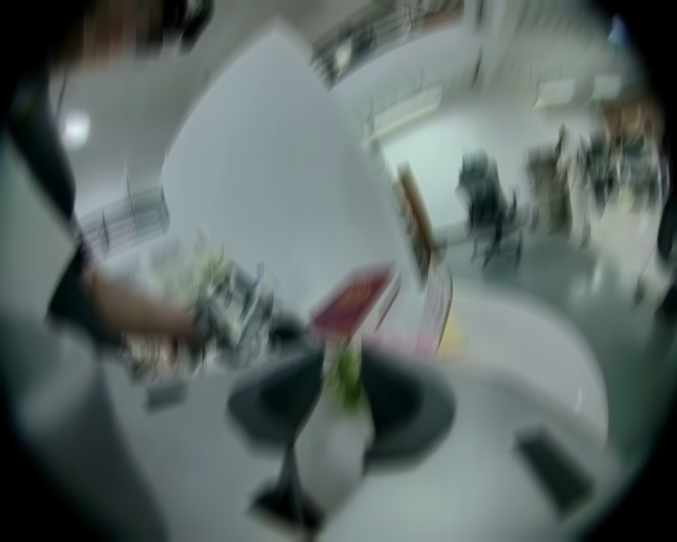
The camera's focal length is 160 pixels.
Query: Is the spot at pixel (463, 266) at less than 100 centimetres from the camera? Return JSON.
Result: {"estimate": false}
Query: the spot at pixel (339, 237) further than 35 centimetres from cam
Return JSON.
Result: {"estimate": true}
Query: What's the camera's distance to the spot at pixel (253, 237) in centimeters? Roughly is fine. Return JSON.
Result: {"estimate_cm": 84}
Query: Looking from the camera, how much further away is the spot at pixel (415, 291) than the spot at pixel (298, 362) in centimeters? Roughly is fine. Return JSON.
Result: {"estimate_cm": 32}
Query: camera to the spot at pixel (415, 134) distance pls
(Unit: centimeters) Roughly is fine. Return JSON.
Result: {"estimate_cm": 236}
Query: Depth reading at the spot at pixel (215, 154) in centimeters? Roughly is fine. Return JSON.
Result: {"estimate_cm": 74}
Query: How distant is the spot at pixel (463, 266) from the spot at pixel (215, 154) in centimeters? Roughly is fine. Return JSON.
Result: {"estimate_cm": 270}
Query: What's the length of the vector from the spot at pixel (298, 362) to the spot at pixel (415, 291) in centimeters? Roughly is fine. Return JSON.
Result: {"estimate_cm": 39}
